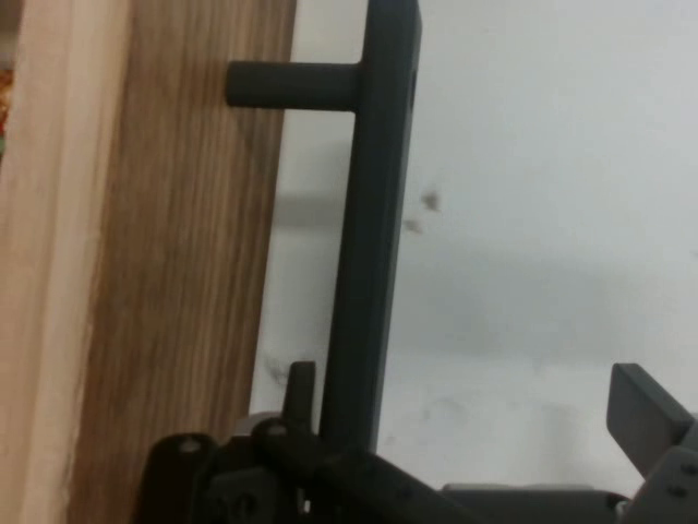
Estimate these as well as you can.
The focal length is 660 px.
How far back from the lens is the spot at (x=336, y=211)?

266 mm.

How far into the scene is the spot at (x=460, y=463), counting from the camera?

243 mm.

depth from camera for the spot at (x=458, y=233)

253 mm.

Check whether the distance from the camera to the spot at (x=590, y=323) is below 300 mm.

Yes.

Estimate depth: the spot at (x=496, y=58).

257 mm.

